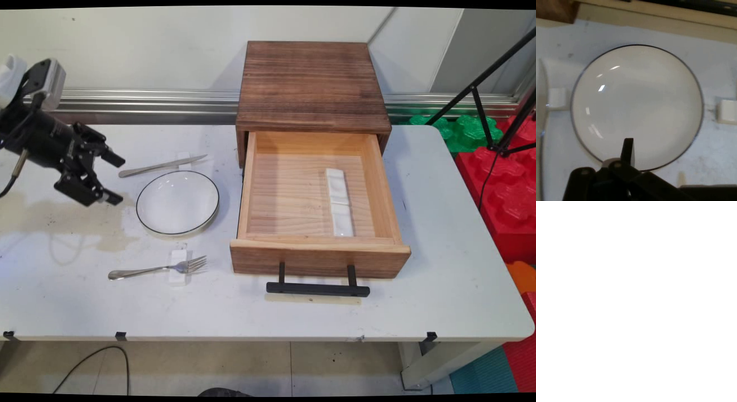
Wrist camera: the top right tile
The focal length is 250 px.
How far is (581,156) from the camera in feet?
1.196

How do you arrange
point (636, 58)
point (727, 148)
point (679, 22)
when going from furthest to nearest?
point (679, 22)
point (636, 58)
point (727, 148)

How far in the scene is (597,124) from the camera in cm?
36.8

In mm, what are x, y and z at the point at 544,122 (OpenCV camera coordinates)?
(-137, 32, 384)

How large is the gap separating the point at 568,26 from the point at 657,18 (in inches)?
5.89

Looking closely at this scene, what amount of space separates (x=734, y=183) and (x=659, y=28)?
26.2cm

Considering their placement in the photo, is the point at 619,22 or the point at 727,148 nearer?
the point at 727,148

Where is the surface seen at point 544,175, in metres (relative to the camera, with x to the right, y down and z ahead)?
(-0.128, 0.106, 0.361)

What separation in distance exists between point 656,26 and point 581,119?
0.197 metres

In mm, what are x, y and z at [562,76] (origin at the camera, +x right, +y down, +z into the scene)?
(-117, -39, 405)

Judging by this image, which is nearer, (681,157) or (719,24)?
(681,157)

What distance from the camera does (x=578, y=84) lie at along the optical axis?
1.189ft

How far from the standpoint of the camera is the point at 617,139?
36.5 cm

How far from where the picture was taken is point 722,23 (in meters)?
0.385

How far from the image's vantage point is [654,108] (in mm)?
376

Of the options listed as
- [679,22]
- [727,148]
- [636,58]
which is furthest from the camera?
[679,22]

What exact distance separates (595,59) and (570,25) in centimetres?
10.2

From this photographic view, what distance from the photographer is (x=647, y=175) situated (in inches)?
4.33

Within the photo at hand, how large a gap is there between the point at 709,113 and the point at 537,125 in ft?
0.835

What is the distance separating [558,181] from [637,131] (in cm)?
12.8

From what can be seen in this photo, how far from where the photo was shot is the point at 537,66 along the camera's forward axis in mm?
413

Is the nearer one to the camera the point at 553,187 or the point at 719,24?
the point at 553,187

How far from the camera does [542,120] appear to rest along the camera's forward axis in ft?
1.262
